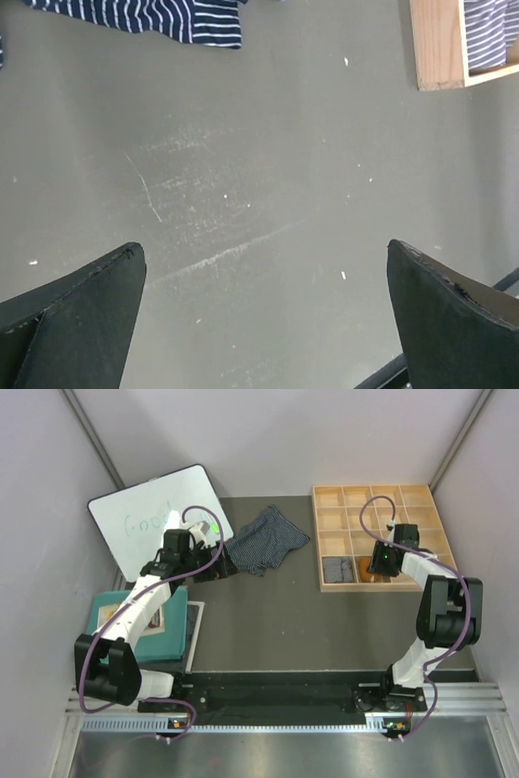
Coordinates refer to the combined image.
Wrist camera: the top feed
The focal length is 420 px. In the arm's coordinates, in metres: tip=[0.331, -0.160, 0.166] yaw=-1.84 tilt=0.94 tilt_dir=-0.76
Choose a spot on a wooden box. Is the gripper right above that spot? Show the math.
Wooden box: at (438, 13)
Spot straight below the gripper: (142, 212)
Error right in the image ≈ 0.252 m
Error up in the image ≈ 0.162 m
Image right, in the arm's axes = (cos(yaw), sin(yaw)) = (cos(-1.84), sin(-1.84)) = (-0.266, -0.964)
Image up, in the arm's axes = (-sin(yaw), cos(yaw)) = (0.964, -0.266)
Move = error right × image right + error up × image up = 0.252 × (-0.266, -0.964) + 0.162 × (0.964, -0.266) = (0.089, -0.286) m
Target = tip + move = (0.331, -0.160) + (0.089, -0.286) = (0.420, -0.446) m
Length of the move = √(0.089² + (-0.286)²) = 0.300 m
Lined up (within 0.02 m)? 0.300 ≥ 0.02, so no
